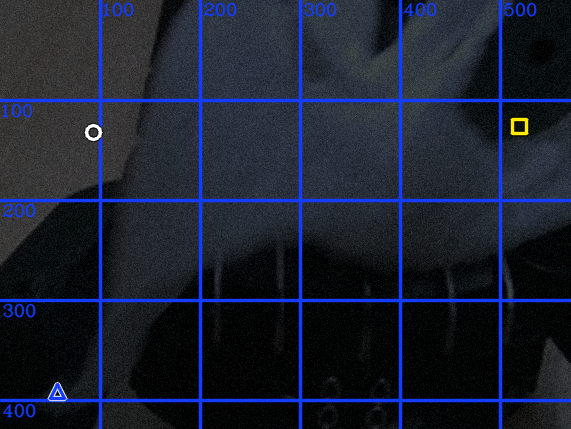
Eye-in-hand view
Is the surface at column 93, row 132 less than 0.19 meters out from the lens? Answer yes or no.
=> yes
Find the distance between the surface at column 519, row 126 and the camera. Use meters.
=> By my estimate, the surface at column 519, row 126 is 0.067 meters from the camera.
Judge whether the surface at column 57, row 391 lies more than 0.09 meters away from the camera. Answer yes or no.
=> no
